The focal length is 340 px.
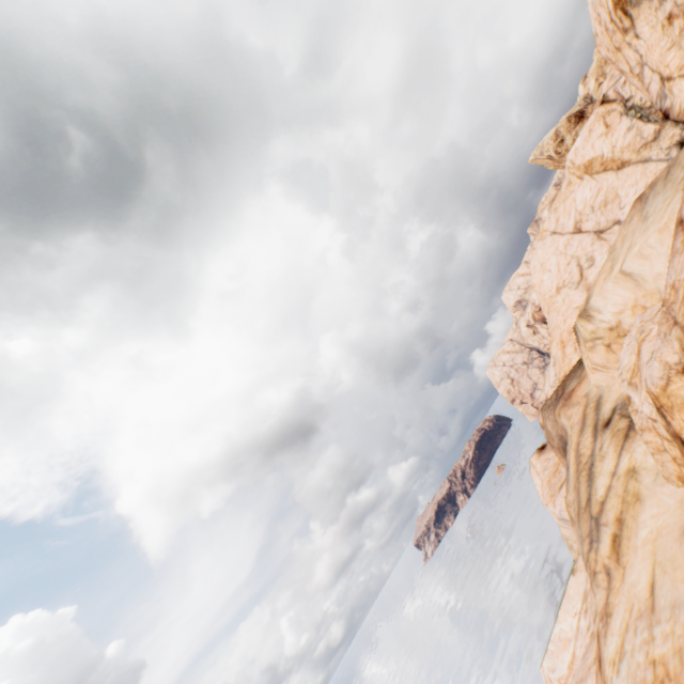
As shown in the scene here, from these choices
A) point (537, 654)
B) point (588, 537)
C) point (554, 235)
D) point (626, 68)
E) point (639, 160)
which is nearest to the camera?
point (588, 537)

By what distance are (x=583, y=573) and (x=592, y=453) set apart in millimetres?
9939

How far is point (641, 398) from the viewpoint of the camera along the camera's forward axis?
6926mm

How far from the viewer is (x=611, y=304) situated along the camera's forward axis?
27.0ft

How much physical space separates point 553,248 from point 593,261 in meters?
3.52

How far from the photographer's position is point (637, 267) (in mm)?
7234

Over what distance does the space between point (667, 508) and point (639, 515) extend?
32.0 inches

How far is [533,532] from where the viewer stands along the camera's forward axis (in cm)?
7925

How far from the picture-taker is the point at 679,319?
5.62m

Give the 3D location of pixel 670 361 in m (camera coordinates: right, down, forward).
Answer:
(5.59, 0.34, 5.81)

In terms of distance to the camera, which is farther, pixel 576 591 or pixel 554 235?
pixel 554 235

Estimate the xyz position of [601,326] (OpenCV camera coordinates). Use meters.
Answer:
(6.73, -0.40, 8.88)

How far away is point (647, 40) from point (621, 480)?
1210 cm

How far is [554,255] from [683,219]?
17972 millimetres

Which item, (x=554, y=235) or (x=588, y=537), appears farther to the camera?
(x=554, y=235)

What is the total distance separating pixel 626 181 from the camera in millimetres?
16000

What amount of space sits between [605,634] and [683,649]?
8.59 ft

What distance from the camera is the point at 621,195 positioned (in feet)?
54.0

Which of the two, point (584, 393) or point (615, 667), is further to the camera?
point (584, 393)

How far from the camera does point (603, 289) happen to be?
820 cm

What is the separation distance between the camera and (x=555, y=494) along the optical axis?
2280 cm

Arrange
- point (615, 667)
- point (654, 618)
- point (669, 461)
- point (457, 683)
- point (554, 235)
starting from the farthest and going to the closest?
point (457, 683), point (554, 235), point (669, 461), point (615, 667), point (654, 618)

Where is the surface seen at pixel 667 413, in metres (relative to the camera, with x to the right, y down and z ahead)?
(5.81, 1.27, 6.11)
